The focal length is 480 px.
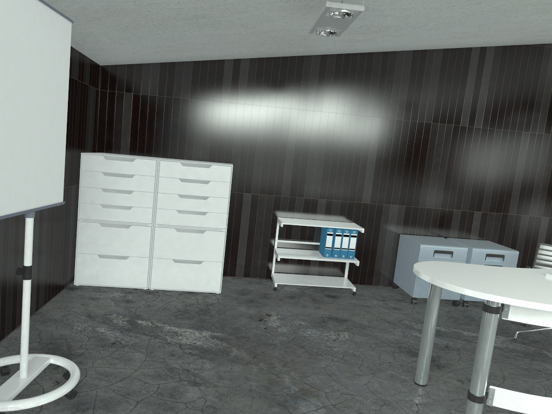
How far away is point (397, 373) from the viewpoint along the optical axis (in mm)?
3029

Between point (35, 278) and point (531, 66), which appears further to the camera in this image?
point (531, 66)

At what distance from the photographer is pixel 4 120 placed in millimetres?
1935

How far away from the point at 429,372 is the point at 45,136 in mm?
2650

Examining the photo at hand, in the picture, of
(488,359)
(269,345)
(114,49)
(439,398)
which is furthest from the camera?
(114,49)

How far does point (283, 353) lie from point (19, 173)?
1.96 meters

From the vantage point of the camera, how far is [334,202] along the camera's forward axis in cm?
492

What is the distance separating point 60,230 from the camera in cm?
385

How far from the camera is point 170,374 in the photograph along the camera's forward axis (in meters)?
2.75

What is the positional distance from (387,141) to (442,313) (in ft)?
5.79

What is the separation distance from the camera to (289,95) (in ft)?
15.6

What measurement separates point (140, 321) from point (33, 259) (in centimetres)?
87

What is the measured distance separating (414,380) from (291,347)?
2.72 feet

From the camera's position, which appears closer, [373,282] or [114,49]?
[114,49]

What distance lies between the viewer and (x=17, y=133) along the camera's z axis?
80.6 inches

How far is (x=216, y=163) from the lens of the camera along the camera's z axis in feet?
14.4

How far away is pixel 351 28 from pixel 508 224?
283 centimetres

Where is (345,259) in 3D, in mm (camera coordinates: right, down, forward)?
(672, 510, 4635)

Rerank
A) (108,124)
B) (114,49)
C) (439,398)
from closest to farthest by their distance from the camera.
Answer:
(439,398)
(114,49)
(108,124)

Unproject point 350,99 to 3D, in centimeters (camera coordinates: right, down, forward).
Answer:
(75, -108, 481)

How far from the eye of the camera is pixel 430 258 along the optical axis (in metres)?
4.49

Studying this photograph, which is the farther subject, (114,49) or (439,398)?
(114,49)

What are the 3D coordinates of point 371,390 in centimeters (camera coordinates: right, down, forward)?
(55, 107, 279)
